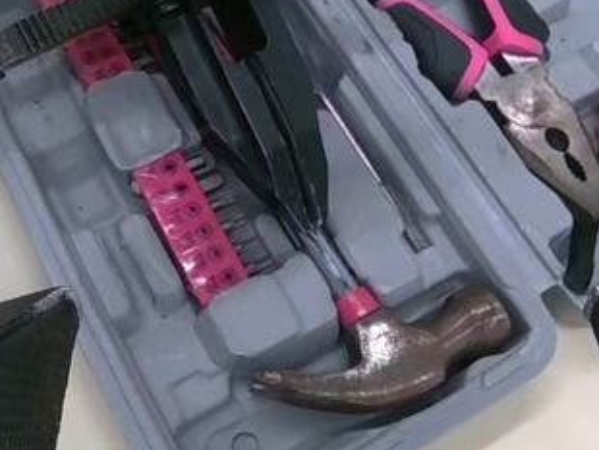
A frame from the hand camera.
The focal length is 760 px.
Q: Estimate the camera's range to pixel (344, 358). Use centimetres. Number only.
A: 21.6
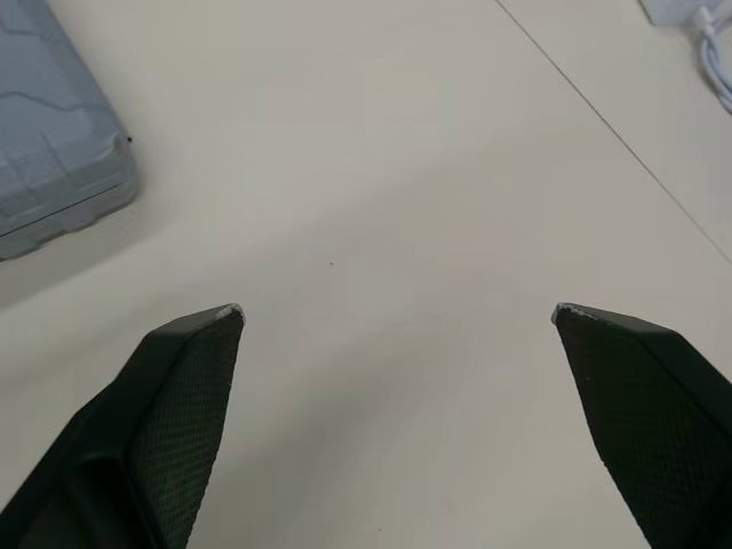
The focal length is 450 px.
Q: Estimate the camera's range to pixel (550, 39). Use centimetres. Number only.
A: 31.8
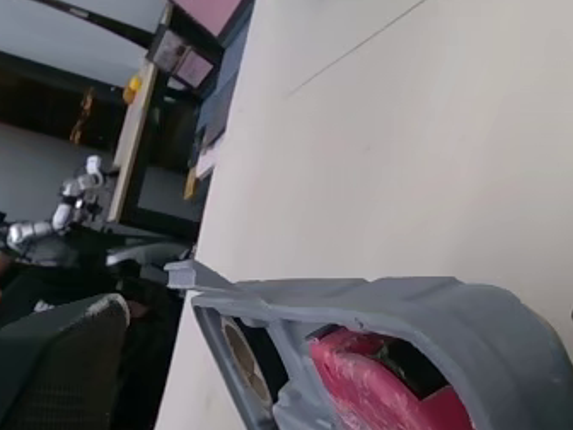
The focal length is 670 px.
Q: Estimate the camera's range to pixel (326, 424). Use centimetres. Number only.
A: 19.2
